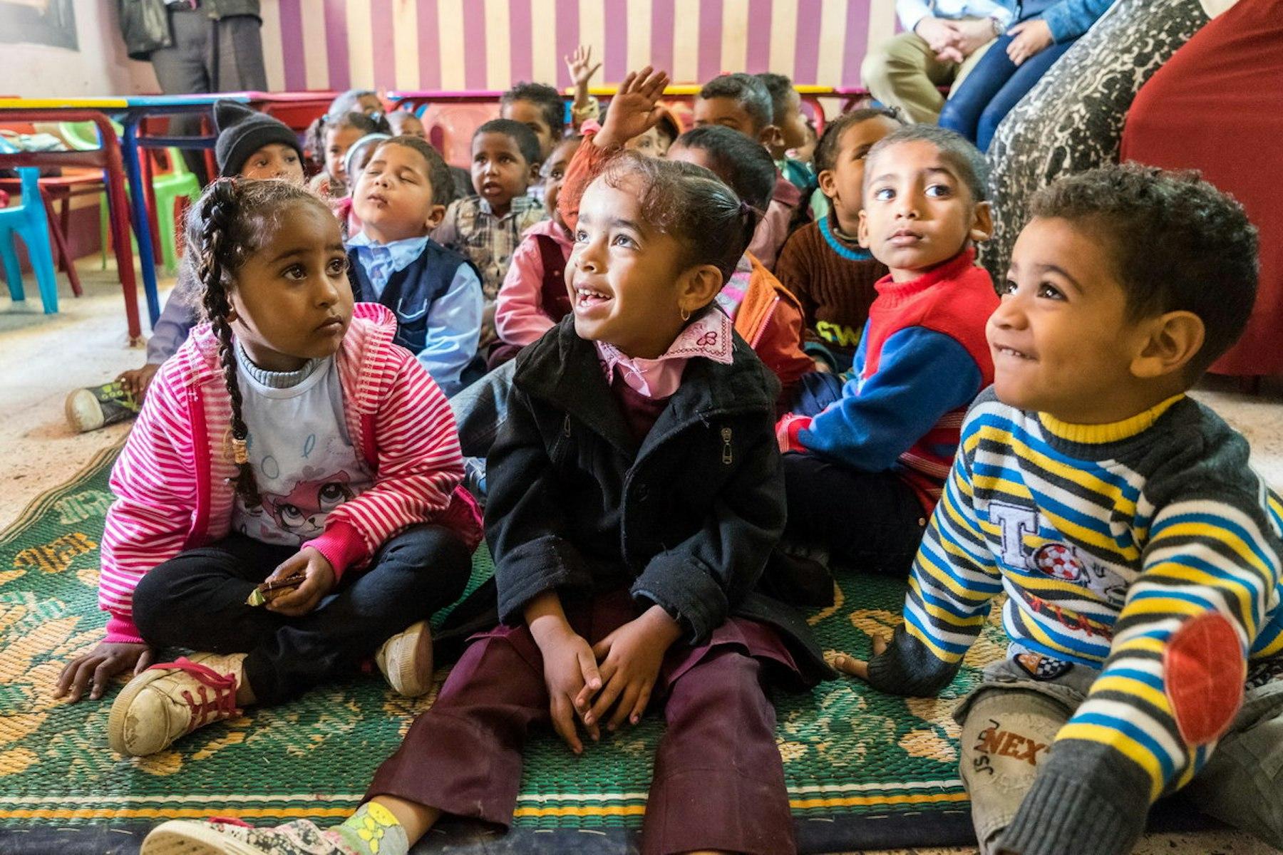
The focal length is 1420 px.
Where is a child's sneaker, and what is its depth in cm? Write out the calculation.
Position in the image: (173, 702)
Opposite edges: (107, 739), (243, 662)
Apparent size = √((243 − 107)² + (739 − 662)²) = 156 px
Physical size ≈ 16.0 cm
Depth = focal length × physical size / apparent size = 1420 × 16.0 / 156 = 145.6 cm
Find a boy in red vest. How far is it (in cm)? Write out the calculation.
Position in the image: (897, 360)
Opposite edges: (847, 564), (955, 134)
Apparent size = √((955 − 847)² + (564 − 134)²) = 443 px
Physical size ≈ 57.1 cm
Depth = focal length × physical size / apparent size = 1420 × 57.1 / 443 = 183.0 cm
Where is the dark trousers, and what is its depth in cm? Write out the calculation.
Position in the image: (313, 636)
Opposite edges: (136, 623), (462, 590)
Apparent size = √((462 − 136)² + (623 − 590)²) = 328 px
Physical size ≈ 35.9 cm
Depth = focal length × physical size / apparent size = 1420 × 35.9 / 328 = 155.4 cm
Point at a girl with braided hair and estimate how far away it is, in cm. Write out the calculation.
Position in the image: (274, 486)
Opposite edges: (227, 717), (325, 204)
Apparent size = √((325 − 227)² + (717 − 204)²) = 522 px
Physical size ≈ 58.6 cm
Depth = focal length × physical size / apparent size = 1420 × 58.6 / 522 = 159.4 cm
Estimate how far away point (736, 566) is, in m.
1.509
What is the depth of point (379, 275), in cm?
229.0
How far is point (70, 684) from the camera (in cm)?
156.0
